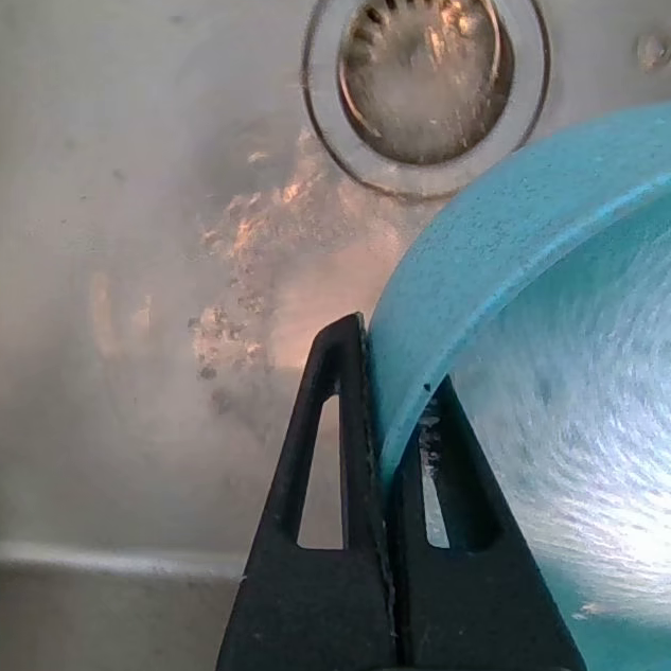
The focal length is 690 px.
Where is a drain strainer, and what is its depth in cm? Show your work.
Location: (427, 49)
Opposite edges: (306, 89), (543, 89)
Span in pixels = 543 - 306 = 237 px
Real span ~ 11.1 cm
Distance = focal length * real span / span in pixels = 690 * 11.1 / 237 = 32.3 cm
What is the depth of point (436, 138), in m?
0.33
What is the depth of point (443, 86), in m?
0.32
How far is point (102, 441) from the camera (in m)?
0.35
